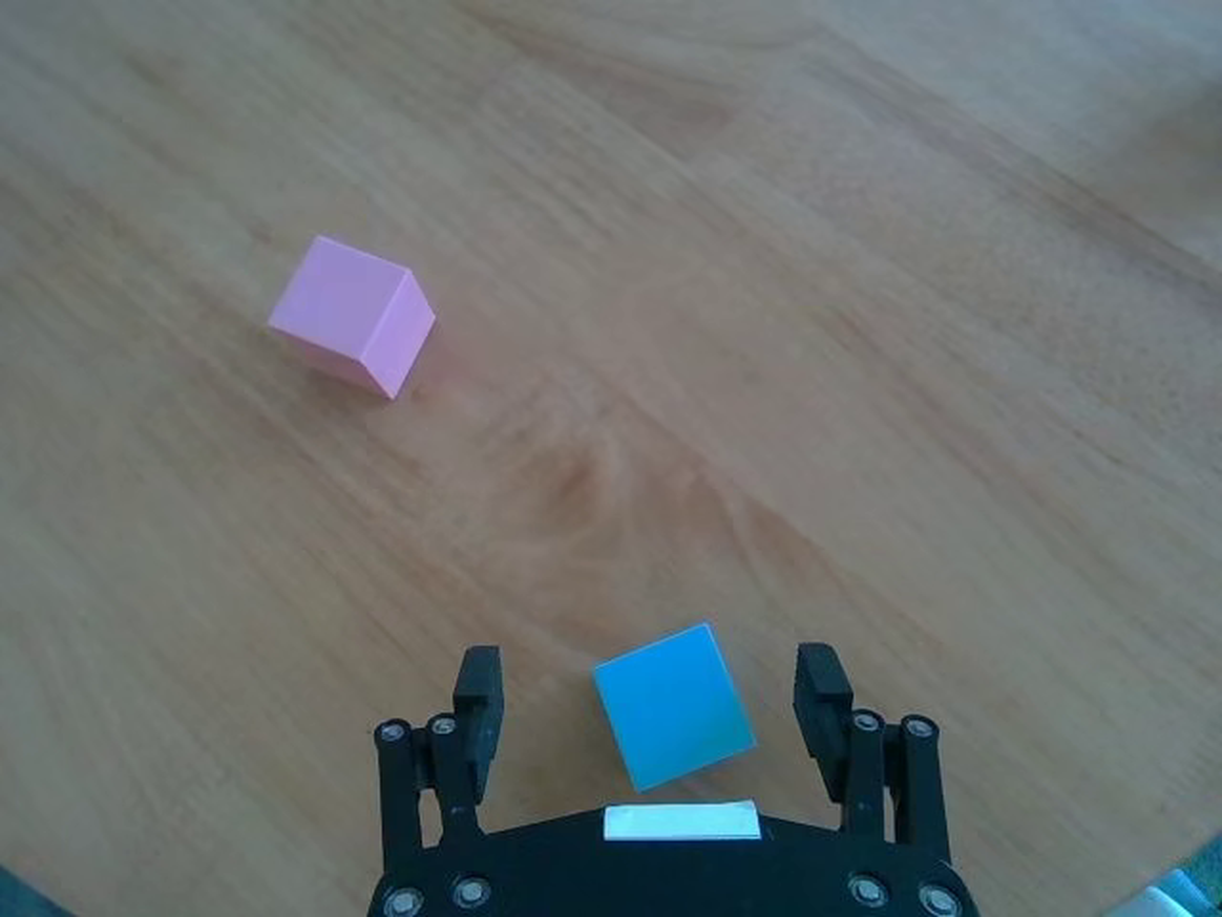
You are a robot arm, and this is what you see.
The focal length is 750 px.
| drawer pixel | not found |
